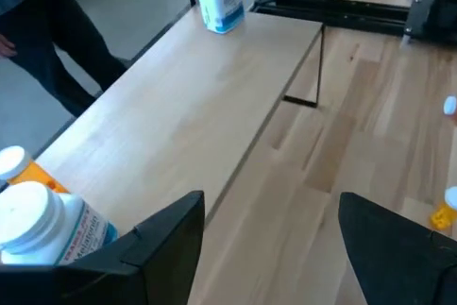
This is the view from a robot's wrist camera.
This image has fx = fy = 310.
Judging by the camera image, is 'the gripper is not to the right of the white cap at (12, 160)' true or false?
false

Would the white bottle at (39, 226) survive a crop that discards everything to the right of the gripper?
yes

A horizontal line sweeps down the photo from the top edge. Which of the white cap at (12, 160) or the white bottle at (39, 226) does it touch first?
the white cap

